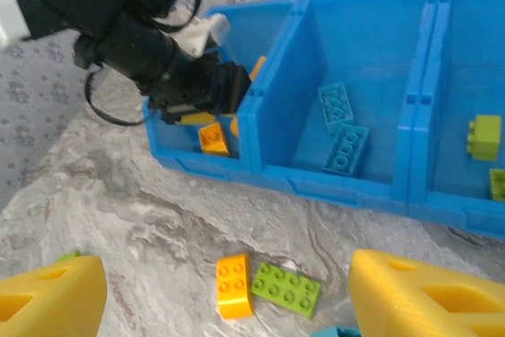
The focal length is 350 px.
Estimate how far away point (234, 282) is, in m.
0.349
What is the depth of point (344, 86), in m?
0.444
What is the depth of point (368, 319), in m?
0.083
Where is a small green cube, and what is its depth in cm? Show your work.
Location: (290, 291)
Endpoints: (256, 277), (316, 301)
Apparent span = √((316 - 256)² + (301 - 277)²) = 65 px
Actual span ≈ 6.3 cm
Distance = focal length · actual span / apparent span = 350 · 6.3 / 65 = 33.9 cm
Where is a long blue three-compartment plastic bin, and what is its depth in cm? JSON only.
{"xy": [418, 51], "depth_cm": 31.9}
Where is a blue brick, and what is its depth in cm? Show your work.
Location: (344, 160)
Endpoints: (333, 144), (363, 157)
Apparent span = √((363 - 333)² + (157 - 144)²) = 33 px
Actual span ≈ 3.6 cm
Distance = focal length · actual span / apparent span = 350 · 3.6 / 33 = 38.2 cm
